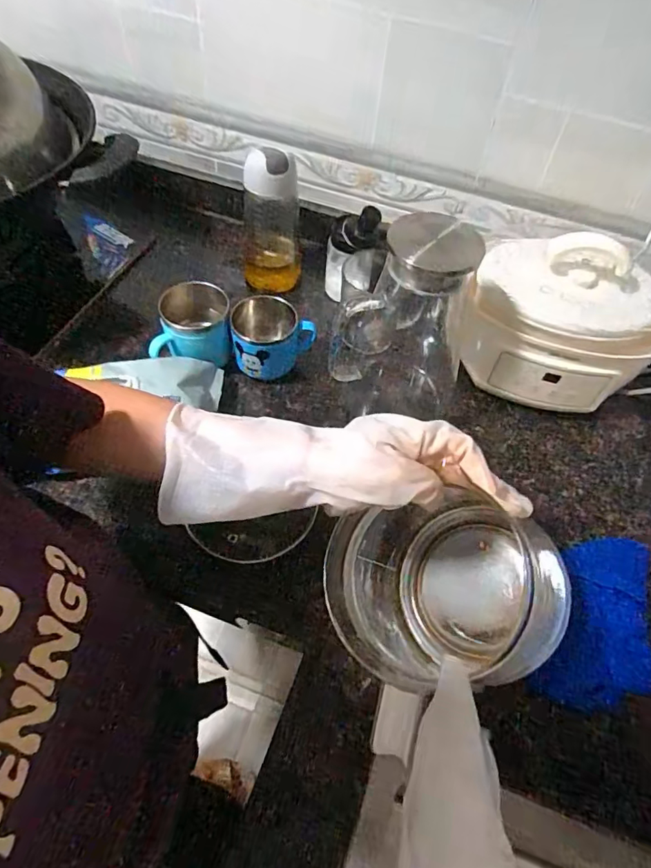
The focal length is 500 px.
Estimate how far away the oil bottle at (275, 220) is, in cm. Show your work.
Opposite edges: (271, 147), (272, 294)
Physical size: about 19.7 cm
Size in pixels = sqrt((272 - 271)^2 + (294 - 147)^2) = 147 px
Distance = focal length * physical size / size in pixels = 500 * 19.7 / 147 = 67.0 cm
